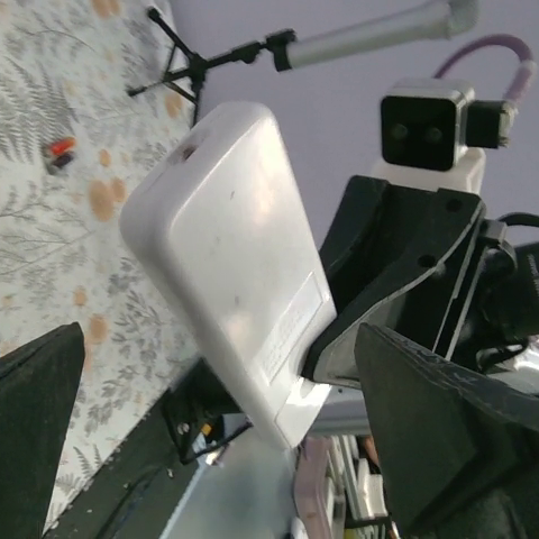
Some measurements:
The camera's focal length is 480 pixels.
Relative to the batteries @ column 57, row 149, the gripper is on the right.
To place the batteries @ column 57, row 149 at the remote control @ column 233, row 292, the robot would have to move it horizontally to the right in the image.
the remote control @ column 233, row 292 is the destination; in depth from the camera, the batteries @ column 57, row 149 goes closer
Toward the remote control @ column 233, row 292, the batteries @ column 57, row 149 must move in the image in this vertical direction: down.
